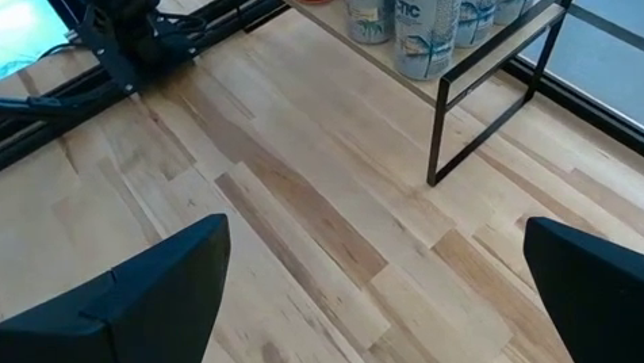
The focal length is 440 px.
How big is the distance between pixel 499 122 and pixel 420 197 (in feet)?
0.51

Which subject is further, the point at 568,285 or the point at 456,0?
the point at 456,0

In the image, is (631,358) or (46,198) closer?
(631,358)

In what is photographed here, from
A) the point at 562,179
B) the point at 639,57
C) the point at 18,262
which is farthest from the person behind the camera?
the point at 639,57

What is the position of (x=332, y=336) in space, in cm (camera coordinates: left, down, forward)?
(-1.1, 15.6, 45.2)

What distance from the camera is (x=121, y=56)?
0.66 metres

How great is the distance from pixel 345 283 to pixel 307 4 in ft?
1.04

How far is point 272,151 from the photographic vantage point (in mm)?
584

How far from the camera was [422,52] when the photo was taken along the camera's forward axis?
385mm

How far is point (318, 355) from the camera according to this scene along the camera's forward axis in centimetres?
44.4

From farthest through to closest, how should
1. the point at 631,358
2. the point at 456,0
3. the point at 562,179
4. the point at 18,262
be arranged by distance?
the point at 18,262 → the point at 562,179 → the point at 456,0 → the point at 631,358

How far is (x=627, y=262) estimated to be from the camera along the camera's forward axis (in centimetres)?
7.7

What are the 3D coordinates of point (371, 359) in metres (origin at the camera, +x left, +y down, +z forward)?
(-0.049, 0.174, 0.436)

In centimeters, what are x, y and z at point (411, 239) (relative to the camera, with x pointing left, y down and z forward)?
(-10.2, 6.4, 49.4)

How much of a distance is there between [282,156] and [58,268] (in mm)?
292

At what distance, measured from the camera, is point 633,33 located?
5.769 feet

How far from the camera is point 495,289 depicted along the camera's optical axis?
454mm

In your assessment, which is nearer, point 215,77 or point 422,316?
point 422,316

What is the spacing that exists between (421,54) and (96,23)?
452 mm

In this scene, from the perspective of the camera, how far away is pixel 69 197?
58.4 centimetres

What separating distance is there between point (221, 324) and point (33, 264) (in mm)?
249

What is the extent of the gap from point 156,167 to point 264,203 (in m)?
0.16

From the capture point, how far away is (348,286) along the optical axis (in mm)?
477
